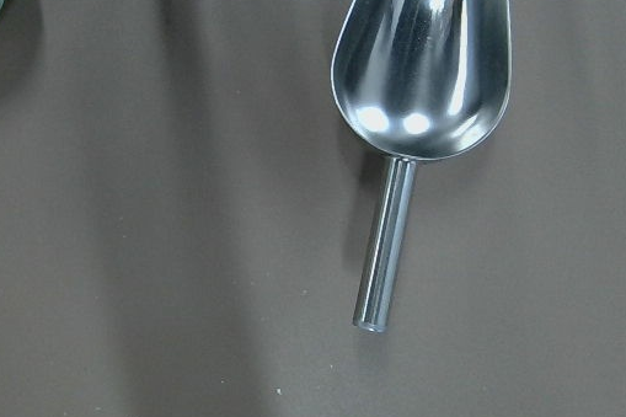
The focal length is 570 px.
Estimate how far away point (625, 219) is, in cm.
34.0
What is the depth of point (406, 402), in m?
0.354
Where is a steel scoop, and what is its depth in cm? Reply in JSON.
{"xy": [421, 25], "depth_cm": 32.7}
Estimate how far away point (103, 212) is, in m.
0.366
